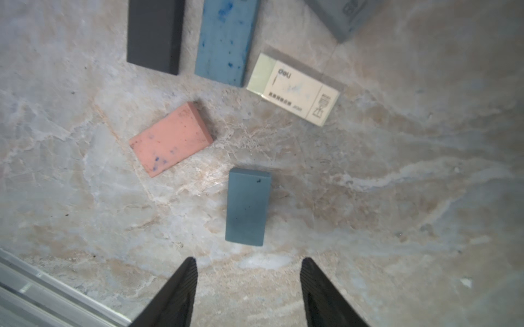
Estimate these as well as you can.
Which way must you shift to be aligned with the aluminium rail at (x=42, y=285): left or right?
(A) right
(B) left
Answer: B
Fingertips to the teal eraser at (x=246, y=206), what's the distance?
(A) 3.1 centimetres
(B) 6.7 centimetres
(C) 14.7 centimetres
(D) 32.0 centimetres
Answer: A
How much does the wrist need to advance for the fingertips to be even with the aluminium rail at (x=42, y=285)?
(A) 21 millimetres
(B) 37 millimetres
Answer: B
